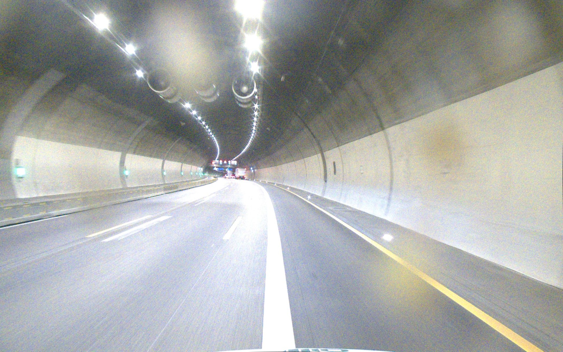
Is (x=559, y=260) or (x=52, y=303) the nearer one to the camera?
(x=52, y=303)

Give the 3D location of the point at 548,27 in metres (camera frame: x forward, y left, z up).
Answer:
(6.54, -3.63, 1.91)

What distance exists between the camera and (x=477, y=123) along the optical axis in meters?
9.51

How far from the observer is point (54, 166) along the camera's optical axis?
28.1m

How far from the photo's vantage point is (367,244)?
33.8ft

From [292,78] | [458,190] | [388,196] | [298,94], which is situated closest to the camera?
[458,190]

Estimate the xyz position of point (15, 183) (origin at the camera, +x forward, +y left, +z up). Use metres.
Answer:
(23.55, 13.45, -0.50)

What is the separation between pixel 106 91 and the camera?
28.9 m

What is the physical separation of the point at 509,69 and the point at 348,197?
1661 cm

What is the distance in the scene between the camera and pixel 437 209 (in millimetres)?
11822

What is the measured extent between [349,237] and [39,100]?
61.5 feet

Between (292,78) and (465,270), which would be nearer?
(465,270)

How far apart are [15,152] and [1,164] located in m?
1.23

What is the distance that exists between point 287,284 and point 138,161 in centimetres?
4404

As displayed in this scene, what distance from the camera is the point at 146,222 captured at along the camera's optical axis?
48.8ft

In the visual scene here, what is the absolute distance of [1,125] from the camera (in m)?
21.6

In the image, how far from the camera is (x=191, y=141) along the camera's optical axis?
7308 centimetres

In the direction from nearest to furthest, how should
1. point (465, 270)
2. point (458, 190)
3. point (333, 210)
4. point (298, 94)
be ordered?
point (465, 270), point (458, 190), point (333, 210), point (298, 94)

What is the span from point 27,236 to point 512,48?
11048mm

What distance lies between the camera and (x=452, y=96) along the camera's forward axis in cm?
1033

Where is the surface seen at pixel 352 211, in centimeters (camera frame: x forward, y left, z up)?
(1848, -259, -144)

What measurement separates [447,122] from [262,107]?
3265 cm

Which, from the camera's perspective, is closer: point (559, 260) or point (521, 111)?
point (559, 260)
